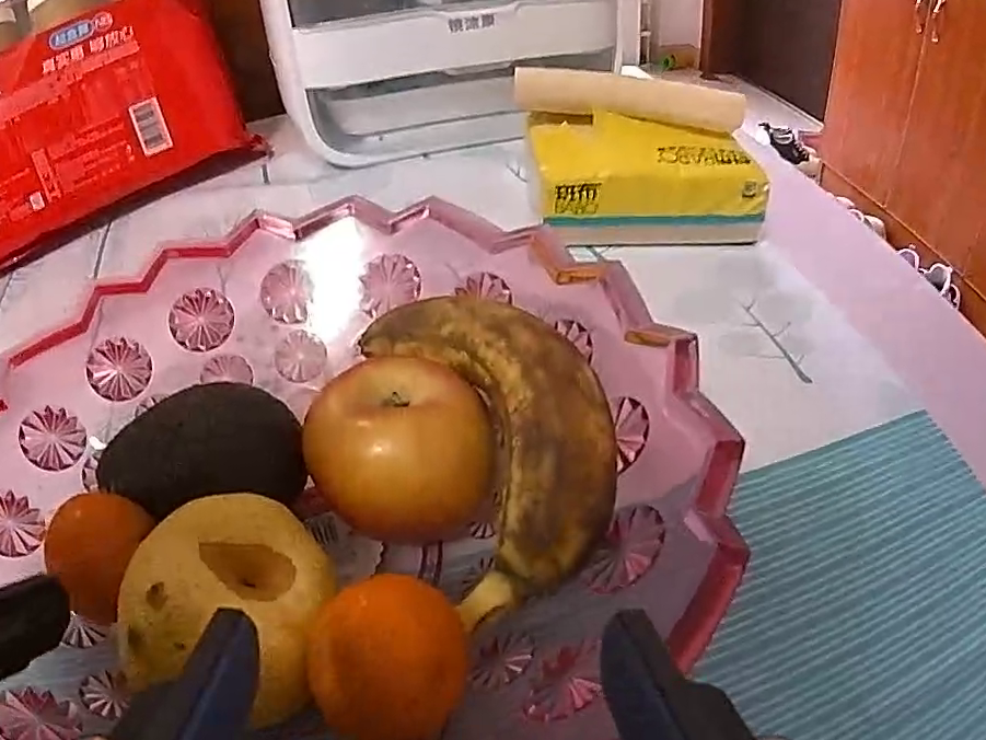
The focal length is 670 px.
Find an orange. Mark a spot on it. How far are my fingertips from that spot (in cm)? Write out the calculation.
Where the fingertips would meet: at (435, 629), depth ≈ 12.9 cm
Orange: at (387, 656), depth ≈ 15.7 cm
Forward = object depth - fingertip depth = 15.7 - 12.9 = 2.8 cm
Right of the fingertips ≈ -1.1 cm
Down from the fingertips ≈ 1.5 cm
Total distance = sqrt(forward^2 + right^2 + down^2) = sqrt(2.8^2 + (-1.1)^2 + 1.5^2) = 3.4 cm
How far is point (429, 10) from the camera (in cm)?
36.5
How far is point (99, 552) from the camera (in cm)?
19.4
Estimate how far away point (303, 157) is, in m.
0.486
